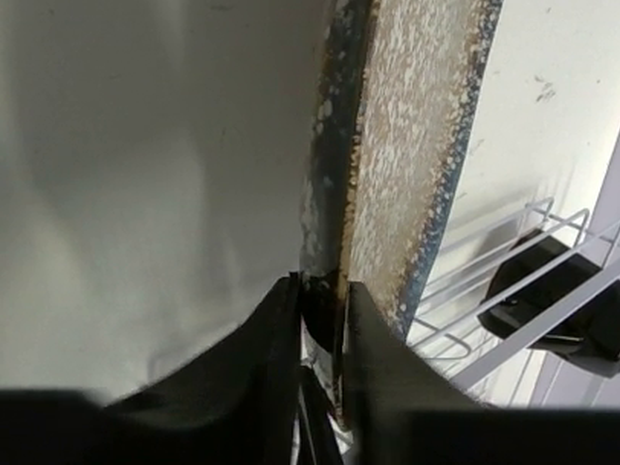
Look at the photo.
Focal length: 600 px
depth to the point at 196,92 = 0.239 m
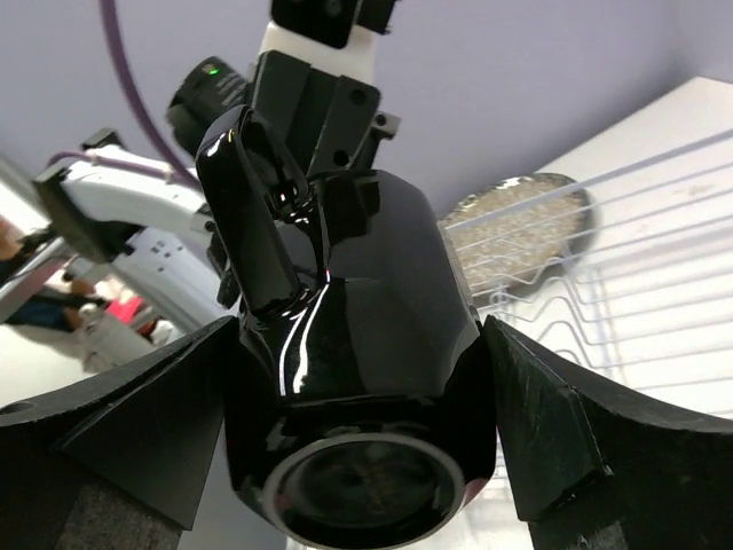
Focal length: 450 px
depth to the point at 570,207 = 0.656 m
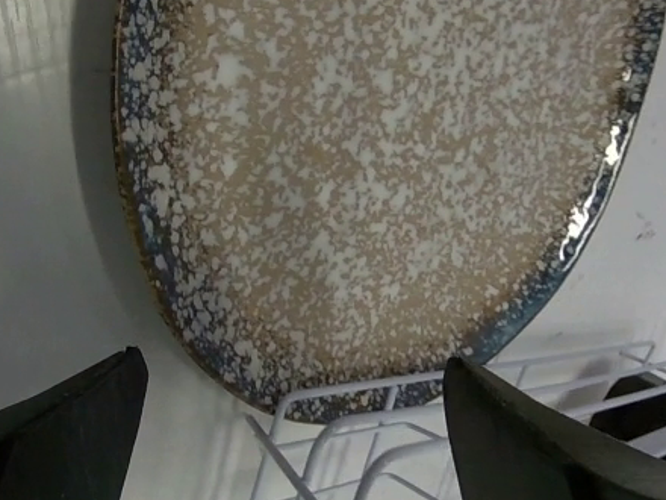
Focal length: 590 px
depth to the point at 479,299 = 0.305 m
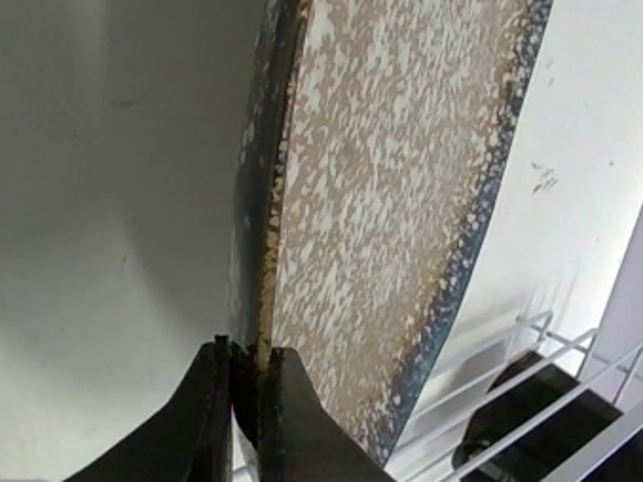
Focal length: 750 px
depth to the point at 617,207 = 0.555 m
